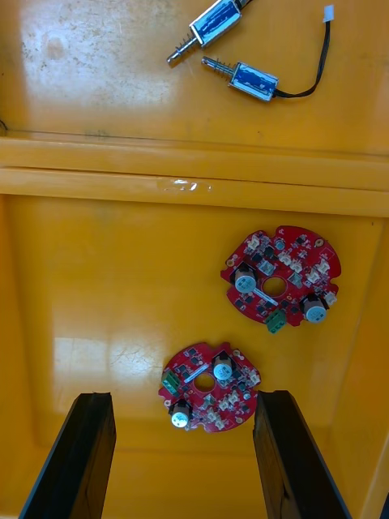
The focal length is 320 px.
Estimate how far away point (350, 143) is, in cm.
23.3
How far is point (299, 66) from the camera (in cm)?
21.8
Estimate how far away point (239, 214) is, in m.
0.249
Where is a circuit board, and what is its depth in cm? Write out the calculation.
Pixel: (228, 404)
Opposite edges: (179, 352), (242, 422)
Span in pixels = √((242 − 179)² + (422 − 352)²) = 94 px
True span ≈ 9.1 cm
Distance = focal length × true span ÷ span in pixels = 320 × 9.1 ÷ 94 = 31.0 cm
